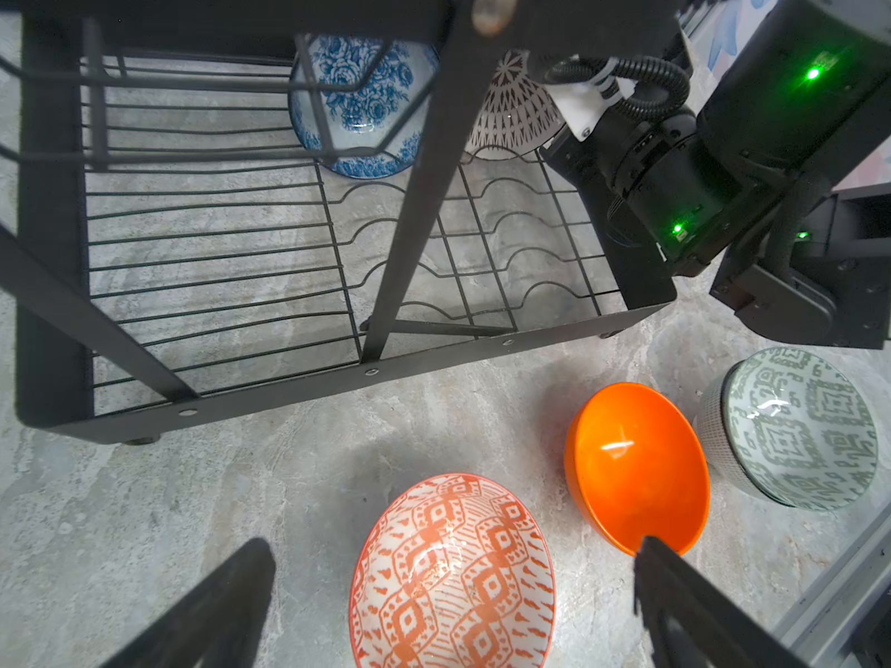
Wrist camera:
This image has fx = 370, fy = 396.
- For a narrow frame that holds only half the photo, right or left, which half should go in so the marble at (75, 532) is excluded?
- right
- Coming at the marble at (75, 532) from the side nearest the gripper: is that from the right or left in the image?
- right
